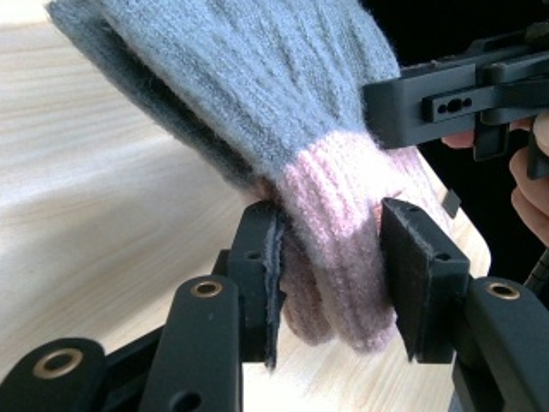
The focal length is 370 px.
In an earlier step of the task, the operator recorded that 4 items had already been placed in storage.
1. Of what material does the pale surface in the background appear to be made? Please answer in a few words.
Light-coloured wood
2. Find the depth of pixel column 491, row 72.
12.0 centimeters
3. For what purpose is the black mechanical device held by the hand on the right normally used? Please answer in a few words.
Gripping and handling objects
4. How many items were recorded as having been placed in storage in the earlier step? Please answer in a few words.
4 items
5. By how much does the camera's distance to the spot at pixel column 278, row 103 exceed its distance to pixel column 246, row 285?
2.2 centimeters
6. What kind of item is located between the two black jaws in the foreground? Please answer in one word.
Knitwear
